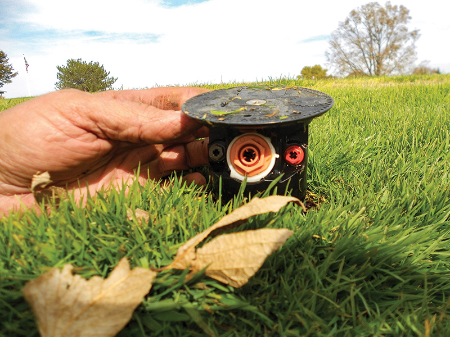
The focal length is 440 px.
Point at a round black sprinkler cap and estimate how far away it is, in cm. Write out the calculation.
Position in the image: (257, 105)
Edges: (181, 109), (333, 103)
Apparent span = √((333 − 181)² + (109 − 103)²) = 152 px
Physical span ≈ 16.0 cm
Depth = focal length × physical span / apparent span = 440 × 16.0 / 152 = 46.3 cm
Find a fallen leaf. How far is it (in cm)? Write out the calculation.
Position in the image: (234, 222)
Edges: (164, 268), (292, 196)
Apparent span = √((292 − 164)² + (268 − 196)²) = 147 px
Physical span ≈ 12.4 cm
Depth = focal length × physical span / apparent span = 440 × 12.4 / 147 = 37.1 cm
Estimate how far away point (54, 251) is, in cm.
36.7
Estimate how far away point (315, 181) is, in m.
0.57
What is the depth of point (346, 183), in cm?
55.3
